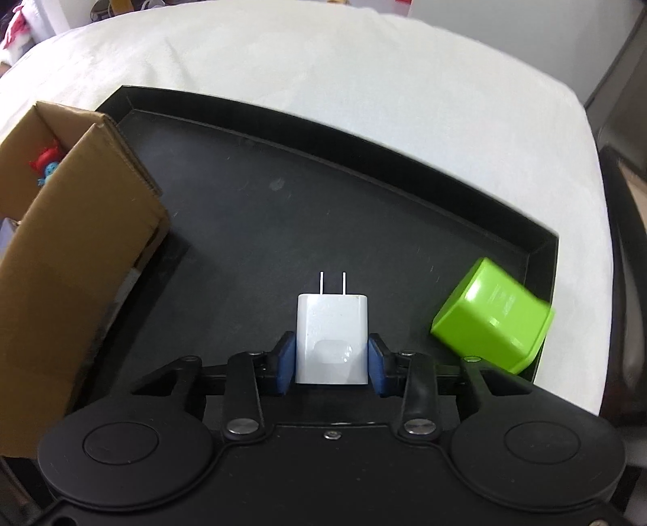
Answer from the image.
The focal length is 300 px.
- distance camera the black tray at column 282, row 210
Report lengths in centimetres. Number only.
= 19.7
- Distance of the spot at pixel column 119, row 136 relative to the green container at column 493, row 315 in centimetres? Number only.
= 20.2
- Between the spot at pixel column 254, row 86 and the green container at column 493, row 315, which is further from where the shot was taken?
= spot at pixel column 254, row 86
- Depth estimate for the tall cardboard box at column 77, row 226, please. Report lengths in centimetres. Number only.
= 10.2
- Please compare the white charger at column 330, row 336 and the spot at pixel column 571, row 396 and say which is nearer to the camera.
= white charger at column 330, row 336
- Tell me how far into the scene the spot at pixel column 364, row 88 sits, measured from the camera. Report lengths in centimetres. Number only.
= 25.8
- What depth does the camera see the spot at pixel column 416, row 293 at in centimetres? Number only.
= 18.0
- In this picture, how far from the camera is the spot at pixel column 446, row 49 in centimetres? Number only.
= 29.9
